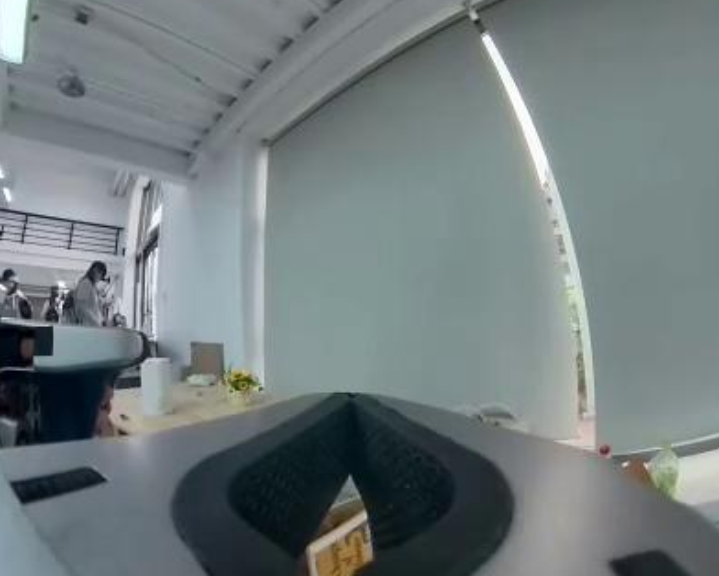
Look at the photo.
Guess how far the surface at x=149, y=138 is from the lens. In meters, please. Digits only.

2.11

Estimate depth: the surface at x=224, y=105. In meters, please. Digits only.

1.91

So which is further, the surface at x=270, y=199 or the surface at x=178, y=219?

surface at x=178, y=219

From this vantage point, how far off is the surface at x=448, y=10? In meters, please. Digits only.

1.01

